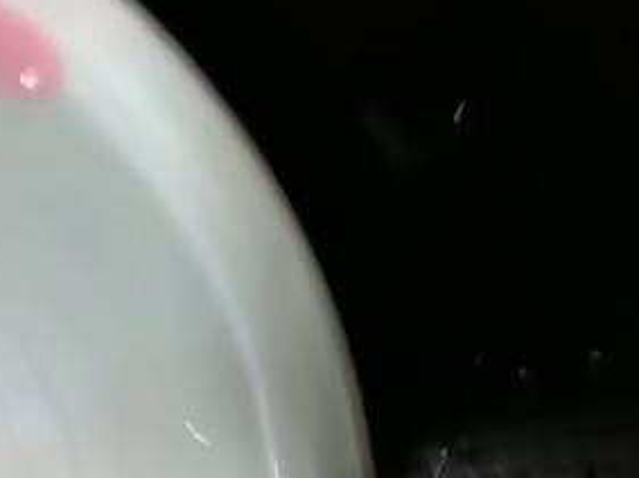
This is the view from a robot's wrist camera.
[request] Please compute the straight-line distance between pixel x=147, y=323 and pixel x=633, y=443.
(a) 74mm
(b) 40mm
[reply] (a) 74mm
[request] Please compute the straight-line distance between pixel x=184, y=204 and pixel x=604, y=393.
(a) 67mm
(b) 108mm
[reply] (a) 67mm
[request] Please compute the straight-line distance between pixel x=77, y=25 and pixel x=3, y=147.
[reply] 19mm
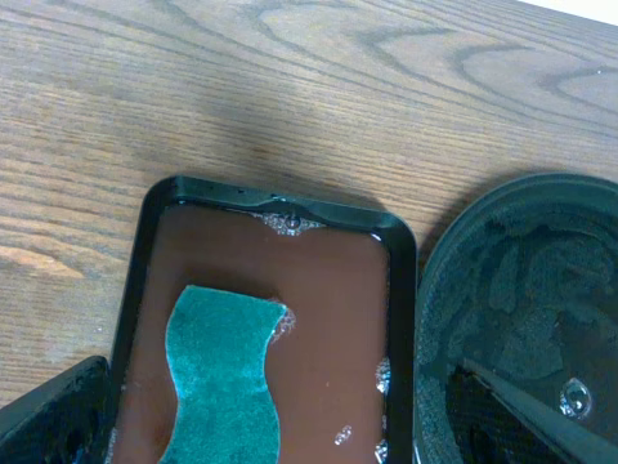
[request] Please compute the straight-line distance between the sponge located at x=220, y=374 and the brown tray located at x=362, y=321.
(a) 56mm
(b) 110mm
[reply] (b) 110mm
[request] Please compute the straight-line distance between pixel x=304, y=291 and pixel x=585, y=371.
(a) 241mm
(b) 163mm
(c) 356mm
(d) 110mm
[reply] (a) 241mm
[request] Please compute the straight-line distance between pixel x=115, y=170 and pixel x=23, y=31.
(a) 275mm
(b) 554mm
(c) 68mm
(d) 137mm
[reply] (d) 137mm
